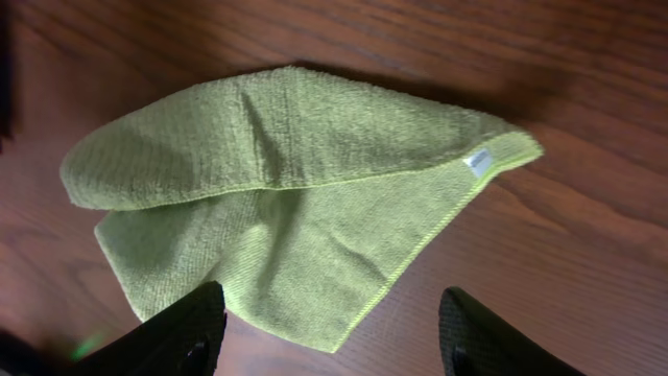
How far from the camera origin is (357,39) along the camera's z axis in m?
0.19

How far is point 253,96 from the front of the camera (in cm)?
20.6

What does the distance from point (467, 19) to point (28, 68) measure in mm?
336

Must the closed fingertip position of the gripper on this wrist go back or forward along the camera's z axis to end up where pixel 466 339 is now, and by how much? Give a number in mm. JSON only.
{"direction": "back", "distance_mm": 17}

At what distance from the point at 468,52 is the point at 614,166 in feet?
0.31

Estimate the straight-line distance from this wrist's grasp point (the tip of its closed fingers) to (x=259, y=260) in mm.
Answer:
123

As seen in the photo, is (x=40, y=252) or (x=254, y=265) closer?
(x=254, y=265)

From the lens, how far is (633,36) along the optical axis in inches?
6.08

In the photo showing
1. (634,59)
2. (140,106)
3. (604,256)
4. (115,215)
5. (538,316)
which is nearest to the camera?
(634,59)

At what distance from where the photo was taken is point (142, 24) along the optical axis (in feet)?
0.76

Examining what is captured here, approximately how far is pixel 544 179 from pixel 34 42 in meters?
0.38

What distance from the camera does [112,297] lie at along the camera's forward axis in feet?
1.11

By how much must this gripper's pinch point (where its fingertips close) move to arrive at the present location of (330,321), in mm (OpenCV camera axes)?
(0, 62, 150)

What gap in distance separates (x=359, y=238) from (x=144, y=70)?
19.5 centimetres

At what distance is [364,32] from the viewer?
7.46 inches

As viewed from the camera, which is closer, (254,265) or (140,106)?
(254,265)

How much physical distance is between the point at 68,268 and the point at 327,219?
302 millimetres

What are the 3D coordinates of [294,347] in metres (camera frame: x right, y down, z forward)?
(-0.030, 0.133, 0.280)

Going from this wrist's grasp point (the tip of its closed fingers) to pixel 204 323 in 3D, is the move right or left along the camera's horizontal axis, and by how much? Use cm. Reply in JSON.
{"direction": "left", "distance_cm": 3.0}

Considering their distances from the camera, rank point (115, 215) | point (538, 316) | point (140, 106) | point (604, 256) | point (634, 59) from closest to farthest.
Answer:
point (634, 59)
point (604, 256)
point (538, 316)
point (115, 215)
point (140, 106)

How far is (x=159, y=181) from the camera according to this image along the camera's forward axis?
210 mm

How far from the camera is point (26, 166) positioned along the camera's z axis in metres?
0.32

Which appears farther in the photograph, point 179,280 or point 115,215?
point 115,215

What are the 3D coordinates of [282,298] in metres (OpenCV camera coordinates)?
(-0.035, 0.081, 0.244)

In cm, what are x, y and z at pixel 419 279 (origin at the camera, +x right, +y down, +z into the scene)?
(5.9, 6.2, 22.5)

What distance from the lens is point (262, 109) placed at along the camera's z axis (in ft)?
0.68

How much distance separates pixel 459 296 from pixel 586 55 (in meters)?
0.15
